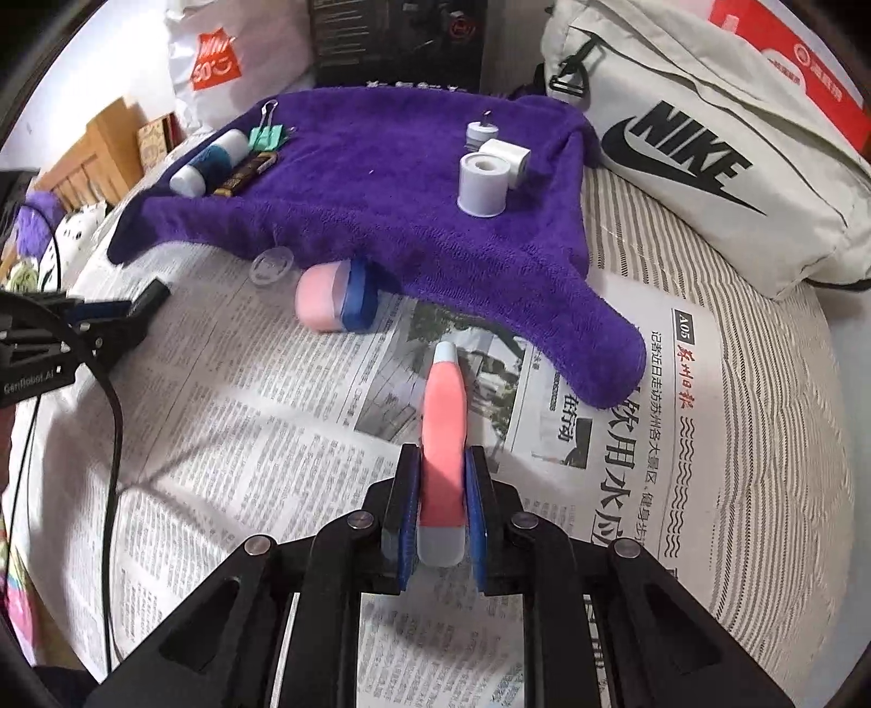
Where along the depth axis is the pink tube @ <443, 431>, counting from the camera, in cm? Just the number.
12.1

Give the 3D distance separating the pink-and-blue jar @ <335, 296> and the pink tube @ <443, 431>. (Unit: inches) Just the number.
2.9

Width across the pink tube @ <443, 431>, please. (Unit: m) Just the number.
0.015

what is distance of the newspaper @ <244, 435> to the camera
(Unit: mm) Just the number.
126

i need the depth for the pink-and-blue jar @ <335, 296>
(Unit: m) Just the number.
0.138

